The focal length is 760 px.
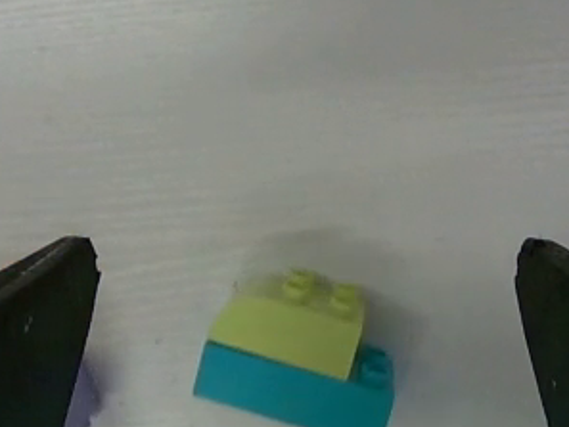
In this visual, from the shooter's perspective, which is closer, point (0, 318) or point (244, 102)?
point (0, 318)

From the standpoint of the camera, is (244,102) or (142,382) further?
(142,382)

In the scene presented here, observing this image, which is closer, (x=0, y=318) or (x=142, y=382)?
(x=0, y=318)

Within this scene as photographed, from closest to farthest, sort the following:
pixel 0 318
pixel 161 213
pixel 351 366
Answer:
pixel 0 318, pixel 351 366, pixel 161 213

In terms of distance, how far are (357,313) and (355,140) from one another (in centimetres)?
5.9

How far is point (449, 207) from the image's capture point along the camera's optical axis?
0.860 ft

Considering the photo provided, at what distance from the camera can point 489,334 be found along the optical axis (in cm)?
26.7

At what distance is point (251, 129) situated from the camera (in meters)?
0.266

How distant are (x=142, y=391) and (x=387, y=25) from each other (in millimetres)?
159

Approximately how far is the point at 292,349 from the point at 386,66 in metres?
0.100

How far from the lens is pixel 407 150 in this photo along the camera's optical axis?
0.261m

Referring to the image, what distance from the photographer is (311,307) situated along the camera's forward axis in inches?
9.65

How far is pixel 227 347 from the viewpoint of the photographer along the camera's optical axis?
0.815ft

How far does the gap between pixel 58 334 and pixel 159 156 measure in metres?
0.145

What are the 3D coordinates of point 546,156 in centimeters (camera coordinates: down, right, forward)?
(-2.0, 9.0, 25.5)

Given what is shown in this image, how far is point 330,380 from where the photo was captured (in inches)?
9.64

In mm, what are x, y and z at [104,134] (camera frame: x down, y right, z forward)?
(-29, -65, 272)

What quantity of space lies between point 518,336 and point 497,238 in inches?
1.39

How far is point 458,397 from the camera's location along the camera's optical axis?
0.892ft

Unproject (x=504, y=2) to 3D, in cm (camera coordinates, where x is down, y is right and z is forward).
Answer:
(-7.1, 7.5, 24.9)

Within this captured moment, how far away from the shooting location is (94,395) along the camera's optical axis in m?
0.285

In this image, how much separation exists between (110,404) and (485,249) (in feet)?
0.487

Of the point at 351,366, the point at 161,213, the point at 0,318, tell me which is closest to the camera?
the point at 0,318
